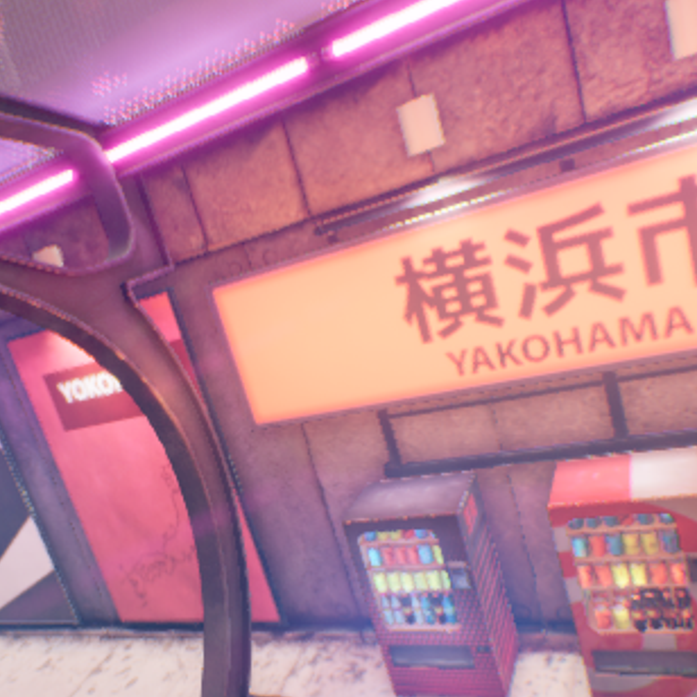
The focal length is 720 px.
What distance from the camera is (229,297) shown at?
7562mm

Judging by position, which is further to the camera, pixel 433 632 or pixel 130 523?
pixel 130 523

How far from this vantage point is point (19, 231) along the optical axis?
8.45 m

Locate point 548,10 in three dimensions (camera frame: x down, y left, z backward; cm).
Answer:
(-254, -144, -634)

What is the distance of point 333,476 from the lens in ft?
26.6

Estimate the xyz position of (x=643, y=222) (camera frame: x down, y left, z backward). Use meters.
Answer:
(-0.91, -2.18, -6.32)

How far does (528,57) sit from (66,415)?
639 centimetres

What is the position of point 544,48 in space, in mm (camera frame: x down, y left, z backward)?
(-2292, -1433, -6417)

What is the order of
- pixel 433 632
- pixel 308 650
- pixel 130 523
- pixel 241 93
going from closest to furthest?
pixel 241 93 → pixel 433 632 → pixel 308 650 → pixel 130 523

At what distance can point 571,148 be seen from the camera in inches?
255

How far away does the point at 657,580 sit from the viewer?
6367 millimetres

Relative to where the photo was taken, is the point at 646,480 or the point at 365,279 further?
the point at 365,279

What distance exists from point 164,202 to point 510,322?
3.74 metres

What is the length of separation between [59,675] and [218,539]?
14.4 ft

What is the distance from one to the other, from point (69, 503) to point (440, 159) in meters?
6.60

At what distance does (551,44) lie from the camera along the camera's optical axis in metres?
6.40

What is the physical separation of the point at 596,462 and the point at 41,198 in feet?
19.2

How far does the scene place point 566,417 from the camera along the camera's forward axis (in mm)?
7192

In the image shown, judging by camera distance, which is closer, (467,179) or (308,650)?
(467,179)

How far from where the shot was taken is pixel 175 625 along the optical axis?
9546 millimetres

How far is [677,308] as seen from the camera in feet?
21.0

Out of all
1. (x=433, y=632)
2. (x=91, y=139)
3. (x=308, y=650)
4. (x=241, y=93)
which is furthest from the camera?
(x=308, y=650)

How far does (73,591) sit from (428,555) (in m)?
5.99
